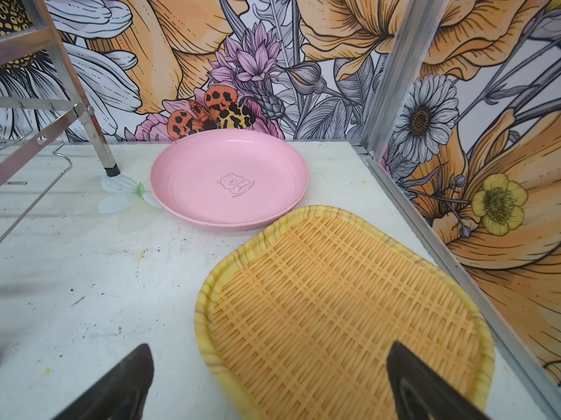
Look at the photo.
**Question:** Say the depth of the surface at (x=96, y=93). Roughly is fine.
**Answer:** About 36 cm from the camera.

**Question:** Say the depth of the surface at (x=544, y=321). Roughly is fine.
**Answer:** About 24 cm from the camera.

**Question:** Say the depth of the surface at (x=485, y=331). Roughly is fine.
**Answer:** About 18 cm from the camera.

**Question:** Say the depth of the surface at (x=203, y=41). Roughly is fine.
**Answer:** About 34 cm from the camera.

**Question:** Say the depth of the surface at (x=476, y=312). Roughly is fine.
**Answer:** About 19 cm from the camera.

**Question:** Say the depth of the surface at (x=68, y=238). Roughly is fine.
**Answer:** About 23 cm from the camera.

**Question:** Please estimate how far the surface at (x=544, y=321) lies from the surface at (x=476, y=312). Roughly is fine.
**Answer:** My estimate is 12 cm.

